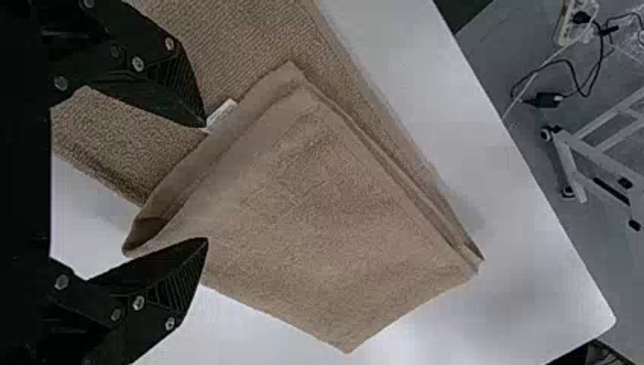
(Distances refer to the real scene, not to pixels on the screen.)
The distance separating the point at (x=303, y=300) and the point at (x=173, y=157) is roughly 18.7 centimeters.
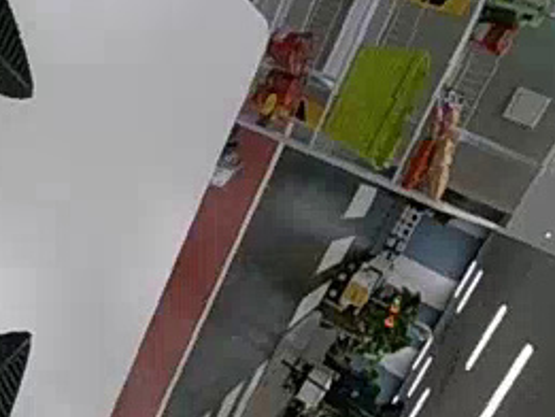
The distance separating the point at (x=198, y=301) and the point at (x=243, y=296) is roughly 87.8 centimeters.
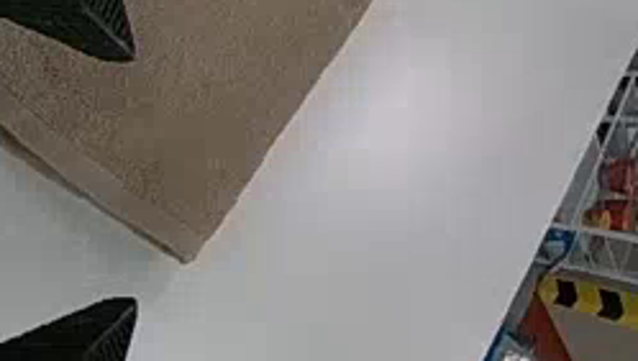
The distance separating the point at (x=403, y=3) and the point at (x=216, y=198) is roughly 22.9 centimeters.
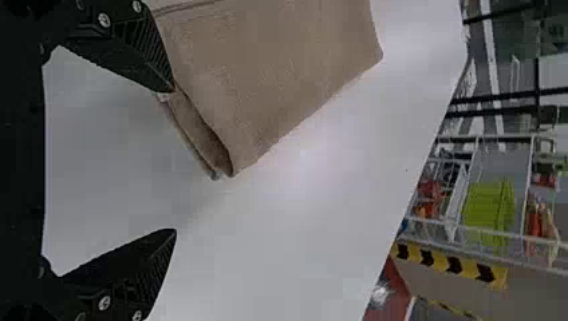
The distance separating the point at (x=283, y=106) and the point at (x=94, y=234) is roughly 24.2 centimeters.
